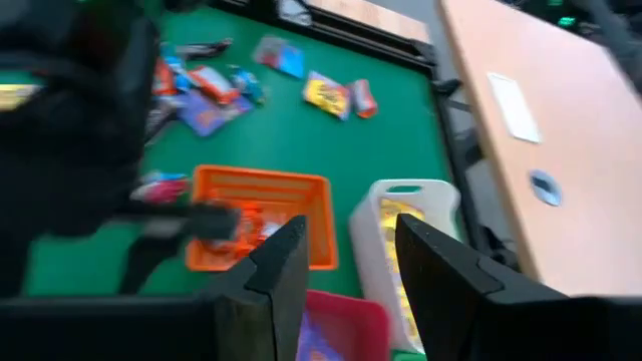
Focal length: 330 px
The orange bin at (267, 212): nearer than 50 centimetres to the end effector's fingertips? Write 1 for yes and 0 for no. 1
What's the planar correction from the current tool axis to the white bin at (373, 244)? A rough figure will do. Right: 2 inches, then down: 6 inches.
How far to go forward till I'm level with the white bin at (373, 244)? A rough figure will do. Approx. 9 inches.
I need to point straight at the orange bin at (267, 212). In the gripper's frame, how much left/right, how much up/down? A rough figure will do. Left: 3 inches, then down: 5 inches.
